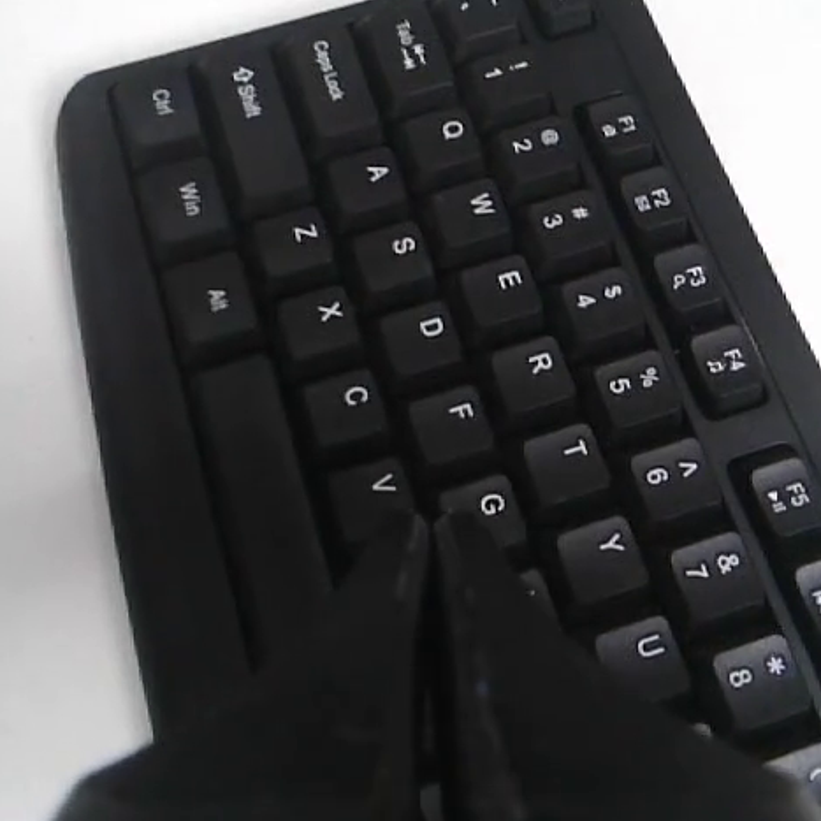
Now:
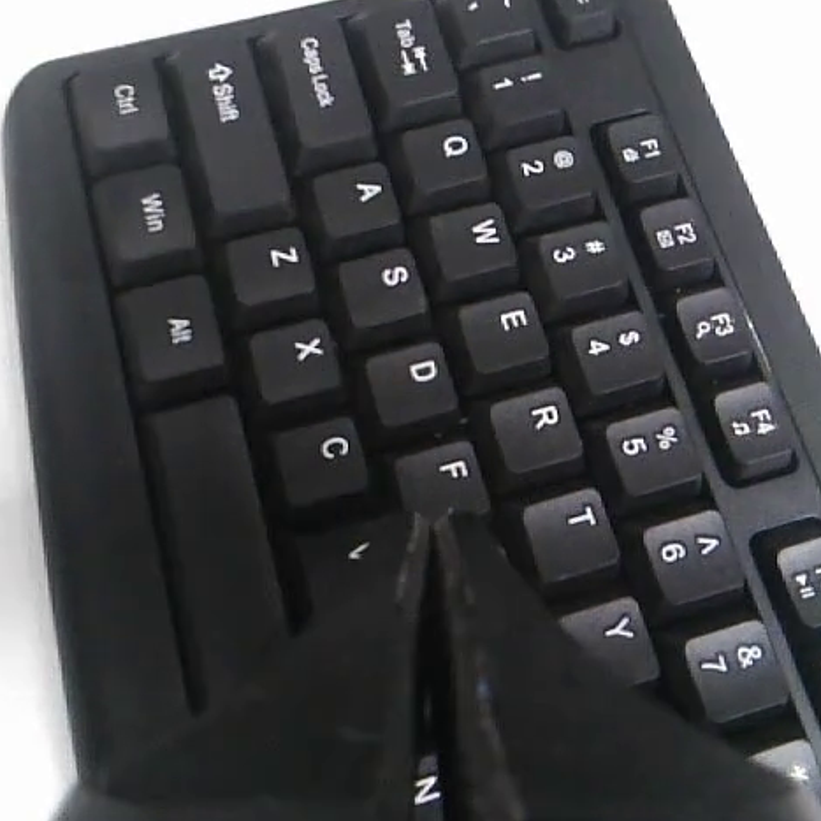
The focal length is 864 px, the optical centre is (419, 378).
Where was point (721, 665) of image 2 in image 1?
[703, 572]
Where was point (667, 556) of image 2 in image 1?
[652, 479]
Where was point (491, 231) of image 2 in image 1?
[487, 202]
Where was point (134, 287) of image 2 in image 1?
[177, 264]
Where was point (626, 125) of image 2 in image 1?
[605, 105]
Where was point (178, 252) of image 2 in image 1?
[213, 232]
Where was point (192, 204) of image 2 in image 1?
[224, 190]
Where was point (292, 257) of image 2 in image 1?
[313, 233]
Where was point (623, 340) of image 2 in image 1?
[607, 293]
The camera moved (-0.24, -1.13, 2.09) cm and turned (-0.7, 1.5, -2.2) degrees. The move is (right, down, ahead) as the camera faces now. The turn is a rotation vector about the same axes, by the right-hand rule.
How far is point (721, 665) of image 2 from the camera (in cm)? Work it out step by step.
In image 1: (703, 572)
Lens distortion: small
With the camera's turn undone = (703, 572) rotated by (0.7, -1.5, 2.2) degrees = (670, 570)
Disparity in y = 570 - 665 = -95 px
Pixels from centre = 570 - 378 = 192 px
Depth = (focal length * move down - pixels from centre * move ahead) / disparity = (864 * (-1.13) - 192 * 2.09) / (-95) = (-976.32 - 401.28) / (-95) = -1377.6 / (-95) = 14.5 cm
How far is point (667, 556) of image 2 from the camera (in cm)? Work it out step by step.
In image 1: (652, 479)
Lens distortion: small
With the camera's turn undone = (652, 479) rotated by (0.7, -1.5, 2.2) degrees = (624, 476)
Disparity in y = 476 - 556 = -80 px
Pixels from centre = 476 - 378 = 98 px
Depth = (focal length * move down - pixels from centre * move ahead) / disparity = (864 * (-1.13) - 98 * 2.09) / (-80) = (-976.32 - 204.82) / (-80) = -1181.14 / (-80) = 14.8 cm
